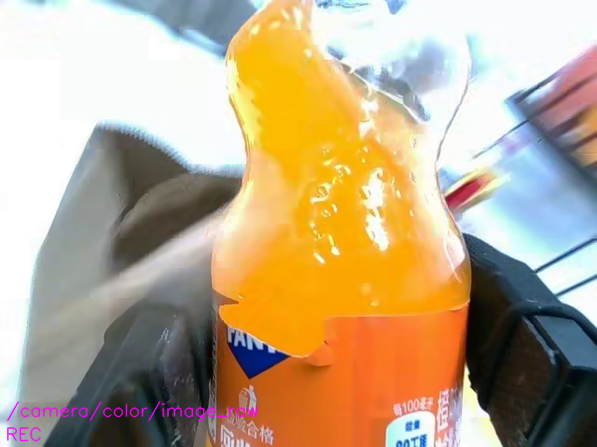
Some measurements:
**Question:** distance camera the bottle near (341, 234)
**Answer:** 7.0 cm

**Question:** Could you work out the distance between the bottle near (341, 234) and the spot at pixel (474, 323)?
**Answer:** 3.4 cm

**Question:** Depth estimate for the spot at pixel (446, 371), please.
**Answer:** 6.7 cm

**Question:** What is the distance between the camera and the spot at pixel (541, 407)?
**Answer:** 6.1 cm

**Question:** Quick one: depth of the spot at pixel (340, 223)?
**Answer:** 7.0 cm

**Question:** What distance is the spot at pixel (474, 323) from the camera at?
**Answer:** 7.5 cm

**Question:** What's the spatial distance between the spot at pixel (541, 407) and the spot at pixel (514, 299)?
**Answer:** 1.8 cm

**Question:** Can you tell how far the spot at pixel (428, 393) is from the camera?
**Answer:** 6.6 cm

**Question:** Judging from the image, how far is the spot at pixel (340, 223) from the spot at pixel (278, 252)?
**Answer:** 1.3 cm

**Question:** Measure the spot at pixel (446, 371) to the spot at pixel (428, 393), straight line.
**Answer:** 0.5 cm

